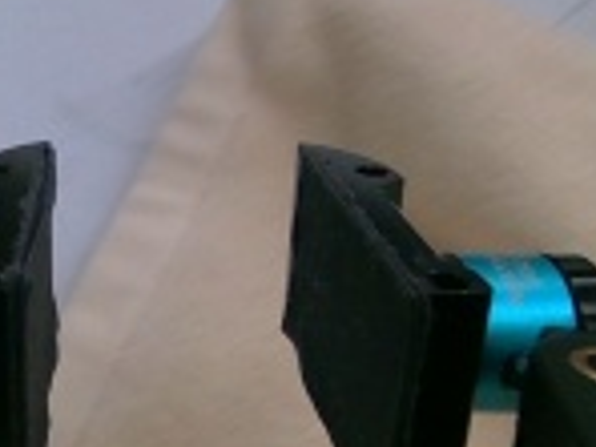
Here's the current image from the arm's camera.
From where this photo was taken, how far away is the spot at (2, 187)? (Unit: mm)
It's roughly 89 millimeters from the lens.

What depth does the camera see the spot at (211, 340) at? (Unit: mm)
Close to 194 millimeters.

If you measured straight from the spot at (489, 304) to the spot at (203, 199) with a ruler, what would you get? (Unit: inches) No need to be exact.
Around 6 inches.

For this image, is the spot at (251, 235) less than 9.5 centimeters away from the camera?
No.

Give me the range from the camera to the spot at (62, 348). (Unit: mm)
182 millimeters or so.

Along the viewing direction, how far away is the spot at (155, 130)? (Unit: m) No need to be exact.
About 0.23 meters from the camera.

